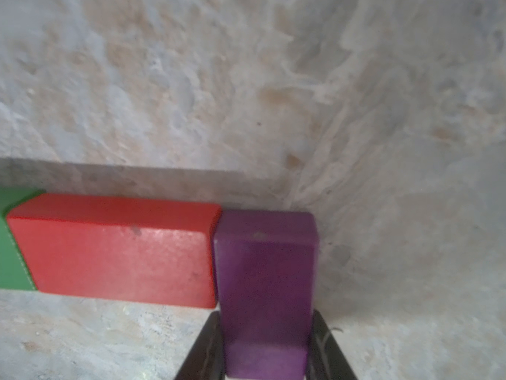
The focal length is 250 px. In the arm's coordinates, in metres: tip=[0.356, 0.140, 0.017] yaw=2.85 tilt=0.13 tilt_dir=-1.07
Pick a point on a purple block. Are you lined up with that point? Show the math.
Purple block: at (264, 270)
Going straight down, the gripper lands at: (265, 318)
Offset right in the picture ≈ 0.001 m
Offset up in the picture ≈ 0.033 m
Picture right, in the arm's axes = (cos(yaw), sin(yaw)) = (cos(2.85), sin(2.85)) = (-0.958, 0.287)
Picture up, in the arm's axes = (-sin(yaw), cos(yaw)) = (-0.287, -0.958)
Move = offset right × picture right + offset up × picture up = 0.001 × (-0.958, 0.287) + 0.033 × (-0.287, -0.958) = (-0.010, -0.031) m
Goal = tip + move = (0.356, 0.140) + (-0.010, -0.031) = (0.346, 0.109) m
Length of the move = √((-0.010)² + (-0.031)²) = 0.033 m
Lined up (within 0.02 m)? 0.033 ≥ 0.02, so no
